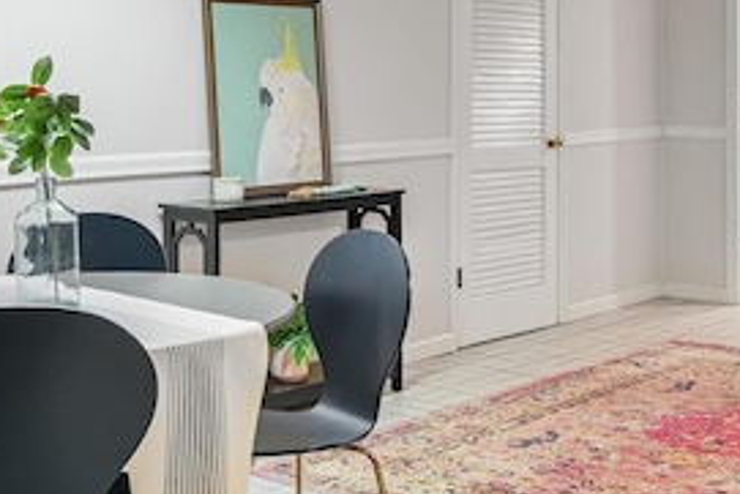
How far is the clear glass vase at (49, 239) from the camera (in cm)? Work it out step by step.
Opposite edges: (46, 172), (45, 304)
Actual size ≈ 33.1 cm
Size in the image = √((46 − 45)² + (304 − 172)²) = 132 px
Focal length ≈ 1340 px
Depth = focal length × actual size / size in the image = 1340 × 33.1 / 132 = 336.0 cm
